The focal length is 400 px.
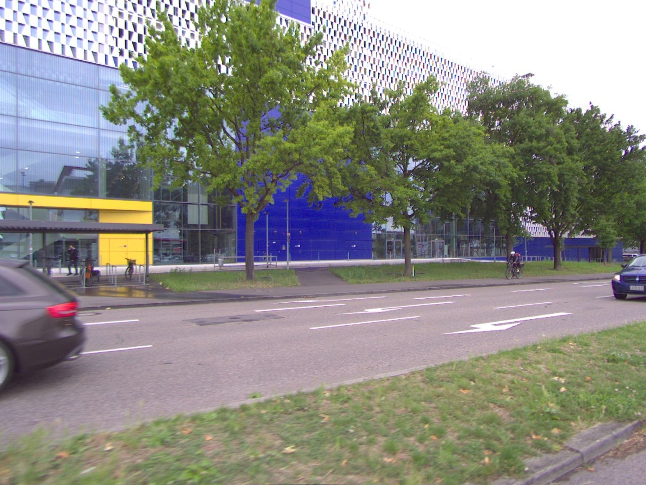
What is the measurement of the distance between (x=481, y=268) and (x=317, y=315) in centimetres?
2623

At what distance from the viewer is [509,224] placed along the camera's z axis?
31393 millimetres

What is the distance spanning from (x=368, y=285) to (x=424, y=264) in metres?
15.5

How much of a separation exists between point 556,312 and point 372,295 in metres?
6.15

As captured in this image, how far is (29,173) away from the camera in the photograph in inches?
1093

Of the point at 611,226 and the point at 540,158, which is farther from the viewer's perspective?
the point at 611,226

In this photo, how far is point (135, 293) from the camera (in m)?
4.59

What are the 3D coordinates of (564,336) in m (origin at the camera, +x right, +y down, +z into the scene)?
(3.63, 1.36, 6.11)

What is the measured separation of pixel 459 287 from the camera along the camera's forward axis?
1883 centimetres

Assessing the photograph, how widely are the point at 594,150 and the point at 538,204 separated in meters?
5.90

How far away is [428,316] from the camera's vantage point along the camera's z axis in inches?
355

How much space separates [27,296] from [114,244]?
100 feet

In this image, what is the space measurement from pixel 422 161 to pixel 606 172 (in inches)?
767

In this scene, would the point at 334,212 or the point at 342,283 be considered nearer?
the point at 342,283

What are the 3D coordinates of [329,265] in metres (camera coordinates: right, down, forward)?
(0.46, 1.59, 28.13)

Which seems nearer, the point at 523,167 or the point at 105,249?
the point at 523,167

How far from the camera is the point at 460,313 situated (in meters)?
9.68

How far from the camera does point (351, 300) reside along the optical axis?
1271cm

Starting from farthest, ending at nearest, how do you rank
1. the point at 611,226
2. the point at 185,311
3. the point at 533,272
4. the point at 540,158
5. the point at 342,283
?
the point at 611,226 → the point at 533,272 → the point at 540,158 → the point at 342,283 → the point at 185,311

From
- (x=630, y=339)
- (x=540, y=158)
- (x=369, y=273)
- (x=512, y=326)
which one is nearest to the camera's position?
(x=630, y=339)

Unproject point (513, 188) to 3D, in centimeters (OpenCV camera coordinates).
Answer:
(1397, -382, 2975)

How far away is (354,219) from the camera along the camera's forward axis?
148ft

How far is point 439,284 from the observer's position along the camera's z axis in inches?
819
